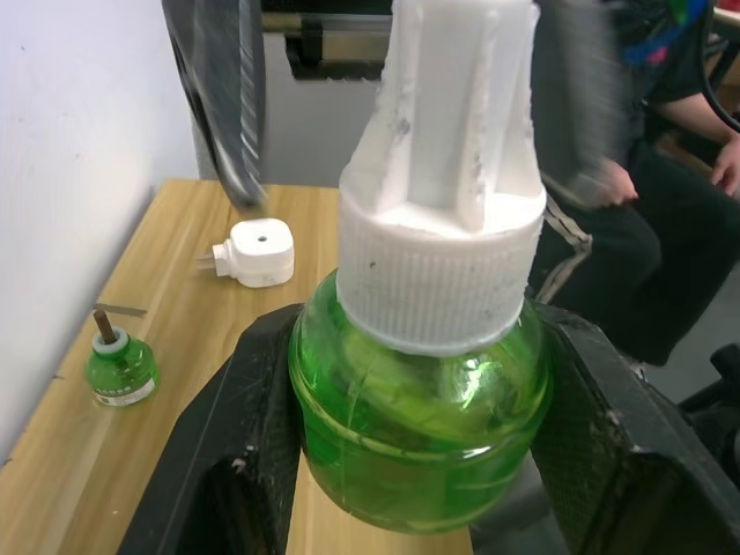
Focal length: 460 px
<question>How far is the seated person away from the white mosquito repellent heater? Measure in centimetres.</question>
<answer>90.0</answer>
<question>open gripper how much for the white mosquito repellent heater? Measure in centimetres.</question>
<answer>6.7</answer>
<question>Does the white cap or the white mosquito repellent heater sit farther from the camera?</question>
<answer>white mosquito repellent heater</answer>
<question>How far away from the viewer does the seated person sit? Measure in centimetres.</question>
<answer>90.2</answer>
